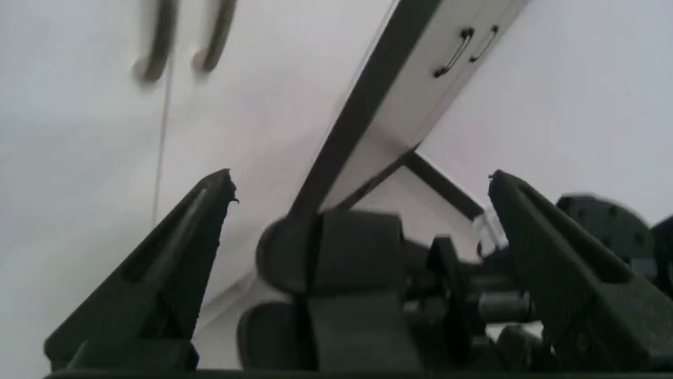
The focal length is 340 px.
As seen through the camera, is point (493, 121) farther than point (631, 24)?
Yes

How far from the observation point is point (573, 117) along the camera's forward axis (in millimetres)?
1064

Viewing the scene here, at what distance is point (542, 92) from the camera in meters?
1.086

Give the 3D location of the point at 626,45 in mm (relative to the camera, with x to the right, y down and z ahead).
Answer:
(800, -405, 932)

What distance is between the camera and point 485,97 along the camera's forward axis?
1190 mm

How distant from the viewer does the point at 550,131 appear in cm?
111.4

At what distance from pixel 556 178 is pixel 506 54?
0.449 meters

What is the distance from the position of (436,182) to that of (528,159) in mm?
349

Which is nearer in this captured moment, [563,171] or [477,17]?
[477,17]

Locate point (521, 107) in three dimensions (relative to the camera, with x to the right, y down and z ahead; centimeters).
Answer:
(62.1, -28.6, 113.8)

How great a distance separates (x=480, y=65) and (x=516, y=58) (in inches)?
4.41

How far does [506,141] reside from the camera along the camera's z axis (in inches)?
47.41

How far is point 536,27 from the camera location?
102.8 cm

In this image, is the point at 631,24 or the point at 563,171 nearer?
the point at 631,24

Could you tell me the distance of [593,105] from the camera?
102.3cm

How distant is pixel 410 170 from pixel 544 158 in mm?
502

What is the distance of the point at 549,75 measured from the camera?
3.469ft
